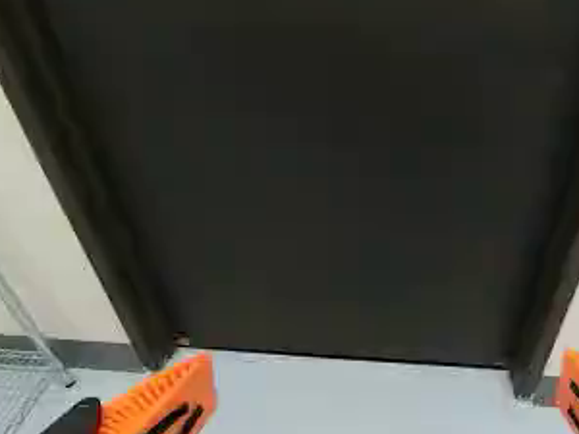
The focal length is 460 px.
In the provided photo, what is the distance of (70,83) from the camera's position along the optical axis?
88.3cm

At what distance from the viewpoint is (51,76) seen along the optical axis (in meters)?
0.85

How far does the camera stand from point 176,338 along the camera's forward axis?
1.27 metres

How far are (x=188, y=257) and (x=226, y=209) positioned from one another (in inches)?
7.16

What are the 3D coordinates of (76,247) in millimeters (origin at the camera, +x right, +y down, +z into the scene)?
(-450, 72, 1084)

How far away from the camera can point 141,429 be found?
14.1 centimetres

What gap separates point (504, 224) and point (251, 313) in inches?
25.02

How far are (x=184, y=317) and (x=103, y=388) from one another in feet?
0.87

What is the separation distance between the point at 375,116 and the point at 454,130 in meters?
0.14

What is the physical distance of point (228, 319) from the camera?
3.873ft

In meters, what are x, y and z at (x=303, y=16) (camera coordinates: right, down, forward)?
(0.025, -0.298, 0.721)

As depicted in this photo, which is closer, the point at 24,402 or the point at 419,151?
the point at 419,151

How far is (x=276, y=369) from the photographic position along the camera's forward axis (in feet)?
3.87

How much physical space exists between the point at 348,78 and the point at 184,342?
85.0 cm

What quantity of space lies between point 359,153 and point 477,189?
0.23 m

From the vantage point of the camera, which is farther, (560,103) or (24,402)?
(24,402)

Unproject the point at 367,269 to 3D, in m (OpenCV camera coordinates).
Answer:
(0.170, 0.115, 0.983)

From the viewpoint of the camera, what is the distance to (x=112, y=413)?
143mm

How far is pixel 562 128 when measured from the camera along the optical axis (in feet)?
2.32

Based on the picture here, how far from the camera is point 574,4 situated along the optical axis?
0.61 metres

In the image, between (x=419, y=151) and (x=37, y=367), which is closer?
(x=419, y=151)
